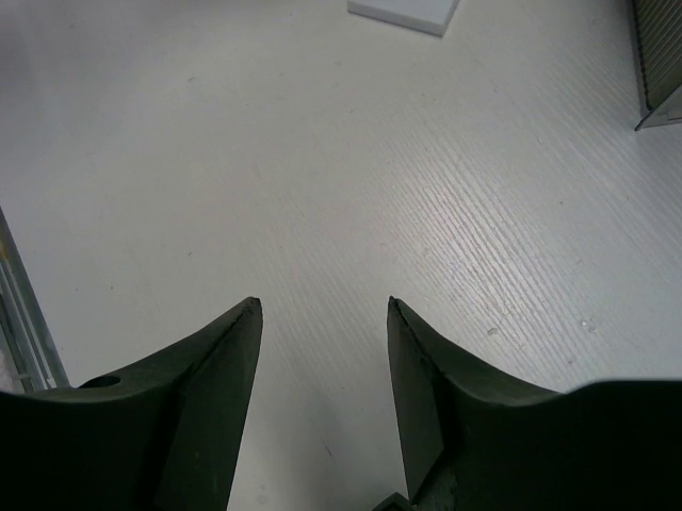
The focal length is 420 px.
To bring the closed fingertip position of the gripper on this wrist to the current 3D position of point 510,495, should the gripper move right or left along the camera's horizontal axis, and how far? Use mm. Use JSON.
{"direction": "right", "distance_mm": 28}

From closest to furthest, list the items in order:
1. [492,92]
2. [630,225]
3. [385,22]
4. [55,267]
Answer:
[630,225]
[492,92]
[385,22]
[55,267]

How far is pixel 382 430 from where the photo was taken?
26.3cm

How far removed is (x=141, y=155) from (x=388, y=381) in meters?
0.260

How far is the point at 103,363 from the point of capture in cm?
31.4

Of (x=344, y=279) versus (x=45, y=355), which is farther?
(x=45, y=355)

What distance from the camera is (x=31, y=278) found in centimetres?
34.0

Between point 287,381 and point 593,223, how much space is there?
0.220 meters

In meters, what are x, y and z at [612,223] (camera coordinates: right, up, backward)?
(0.166, 0.024, -0.253)

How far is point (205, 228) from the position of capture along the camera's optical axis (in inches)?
12.30

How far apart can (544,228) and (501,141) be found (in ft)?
0.211

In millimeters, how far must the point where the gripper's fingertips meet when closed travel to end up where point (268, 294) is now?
151

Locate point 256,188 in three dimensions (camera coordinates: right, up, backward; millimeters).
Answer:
(-63, 54, -308)

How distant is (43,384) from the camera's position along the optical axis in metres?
0.322

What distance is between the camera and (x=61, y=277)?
0.334m

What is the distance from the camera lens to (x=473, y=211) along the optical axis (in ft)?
0.893

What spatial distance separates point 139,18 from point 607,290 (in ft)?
1.379

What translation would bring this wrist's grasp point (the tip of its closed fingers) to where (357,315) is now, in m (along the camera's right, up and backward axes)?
(0.017, -0.019, -0.129)

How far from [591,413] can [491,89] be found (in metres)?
0.289

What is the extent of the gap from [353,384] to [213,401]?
18.7cm

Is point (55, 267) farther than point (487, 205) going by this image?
Yes

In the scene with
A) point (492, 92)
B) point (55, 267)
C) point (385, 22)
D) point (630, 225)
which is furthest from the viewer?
point (55, 267)

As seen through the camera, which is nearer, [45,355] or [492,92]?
[492,92]

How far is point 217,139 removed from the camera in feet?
1.056

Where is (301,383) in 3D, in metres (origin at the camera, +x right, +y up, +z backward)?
(-0.027, -0.082, -0.279)

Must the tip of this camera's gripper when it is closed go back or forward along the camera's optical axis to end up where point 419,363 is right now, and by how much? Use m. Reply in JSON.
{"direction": "back", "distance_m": 0.058}

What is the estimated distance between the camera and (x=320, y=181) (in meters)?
0.298
